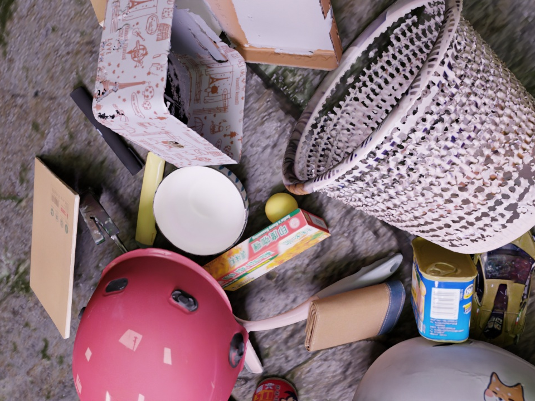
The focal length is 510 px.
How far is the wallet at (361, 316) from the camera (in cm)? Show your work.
Opposite edges: (306, 327), (404, 303)
True span across the line of sight ≈ 12.3 cm
Apparent span = sqrt((404 - 306)^2 + (327 - 303)^2) = 101 px
Distance from the camera = focal length * true span / apparent span = 510 * 12.3 / 101 = 62.1 cm
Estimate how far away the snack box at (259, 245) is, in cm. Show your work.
Opposite edges: (216, 280), (322, 218)
True span across the line of sight ≈ 15.1 cm
Apparent span = sqrt((322 - 216)^2 + (280 - 218)^2) = 123 px
Distance from the camera = focal length * true span / apparent span = 510 * 15.1 / 123 = 62.6 cm
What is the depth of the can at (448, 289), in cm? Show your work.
Opposite edges: (441, 246), (440, 342)
True span across the line of sight ≈ 10.9 cm
Apparent span = sqrt((441 - 440)^2 + (342 - 246)^2) = 96 px
Distance from the camera = focal length * true span / apparent span = 510 * 10.9 / 96 = 57.9 cm
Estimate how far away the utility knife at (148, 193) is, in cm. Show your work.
Opposite edges: (155, 154), (144, 247)
True span across the line of sight ≈ 12.2 cm
Apparent span = sqrt((155 - 144)^2 + (247 - 154)^2) = 94 px
Distance from the camera = focal length * true span / apparent span = 510 * 12.2 / 94 = 66.2 cm
